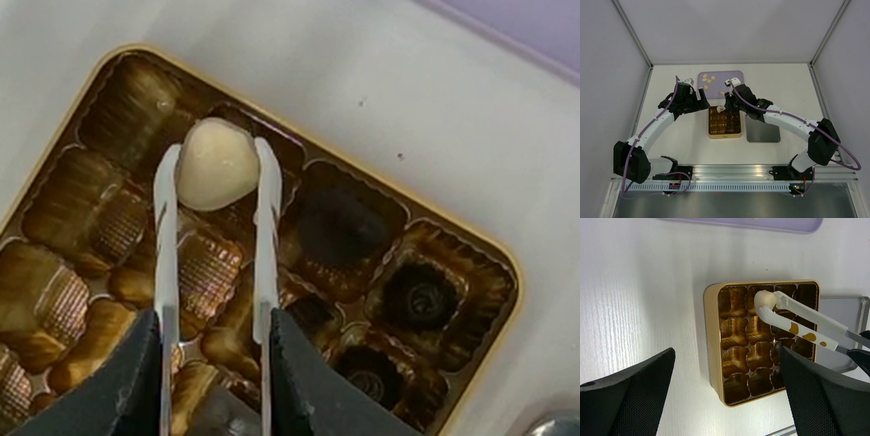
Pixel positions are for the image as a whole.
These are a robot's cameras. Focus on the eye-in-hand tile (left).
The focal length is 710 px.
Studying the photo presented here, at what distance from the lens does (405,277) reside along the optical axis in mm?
259

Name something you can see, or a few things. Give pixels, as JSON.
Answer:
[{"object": "tweezers", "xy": [168, 284]}]

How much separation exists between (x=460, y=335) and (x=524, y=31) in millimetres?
141

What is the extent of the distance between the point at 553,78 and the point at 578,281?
0.282 ft

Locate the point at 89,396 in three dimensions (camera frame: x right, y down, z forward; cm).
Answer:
(-2.9, 2.5, 9.8)

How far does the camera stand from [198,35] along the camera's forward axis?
1.069ft

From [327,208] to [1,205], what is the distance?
0.16m

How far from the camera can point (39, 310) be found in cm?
28.0

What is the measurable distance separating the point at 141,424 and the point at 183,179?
147mm

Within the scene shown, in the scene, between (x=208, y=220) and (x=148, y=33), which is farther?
(x=148, y=33)

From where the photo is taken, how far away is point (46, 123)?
32.7 centimetres

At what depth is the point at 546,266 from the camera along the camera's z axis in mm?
302

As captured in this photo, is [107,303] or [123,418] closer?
[123,418]

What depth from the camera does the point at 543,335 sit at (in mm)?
299

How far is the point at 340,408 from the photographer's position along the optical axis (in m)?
0.10

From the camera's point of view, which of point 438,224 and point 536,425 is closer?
point 438,224

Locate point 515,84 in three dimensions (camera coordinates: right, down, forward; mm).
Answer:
(96, -57, 312)

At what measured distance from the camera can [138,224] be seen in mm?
287
